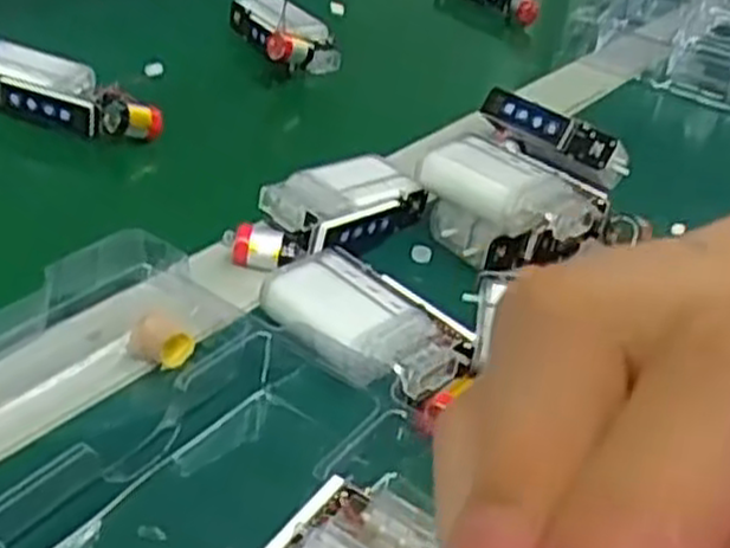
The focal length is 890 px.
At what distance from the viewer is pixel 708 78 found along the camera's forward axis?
0.602m

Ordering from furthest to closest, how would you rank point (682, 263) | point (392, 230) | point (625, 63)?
point (625, 63), point (392, 230), point (682, 263)

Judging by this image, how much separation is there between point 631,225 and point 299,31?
0.273 metres

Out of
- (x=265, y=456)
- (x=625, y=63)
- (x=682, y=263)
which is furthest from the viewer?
(x=625, y=63)

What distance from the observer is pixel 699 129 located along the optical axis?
0.599 m

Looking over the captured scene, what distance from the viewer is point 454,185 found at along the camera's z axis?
39.7 centimetres

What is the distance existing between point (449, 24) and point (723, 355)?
2.283ft

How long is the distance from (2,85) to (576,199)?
0.297m

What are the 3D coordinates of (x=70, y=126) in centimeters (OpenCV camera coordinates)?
(-15.2, -7.6, 46.5)

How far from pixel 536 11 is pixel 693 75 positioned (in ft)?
0.443

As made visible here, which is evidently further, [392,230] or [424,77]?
[424,77]

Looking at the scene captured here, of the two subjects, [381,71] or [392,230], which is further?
[381,71]

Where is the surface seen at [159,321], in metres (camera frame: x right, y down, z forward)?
(-0.074, 0.017, 0.319)

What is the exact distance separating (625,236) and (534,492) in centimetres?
32.8

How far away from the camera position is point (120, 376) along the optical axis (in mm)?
316

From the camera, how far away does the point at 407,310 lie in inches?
13.19

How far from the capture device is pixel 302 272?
13.89 inches

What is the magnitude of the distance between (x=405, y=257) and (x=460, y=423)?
0.272 metres

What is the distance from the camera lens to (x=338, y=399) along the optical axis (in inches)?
11.94

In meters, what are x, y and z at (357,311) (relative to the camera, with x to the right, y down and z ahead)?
(-0.003, 0.014, 0.335)

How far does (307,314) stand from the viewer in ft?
1.110

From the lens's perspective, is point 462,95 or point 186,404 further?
point 462,95

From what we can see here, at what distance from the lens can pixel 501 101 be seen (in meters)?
0.481
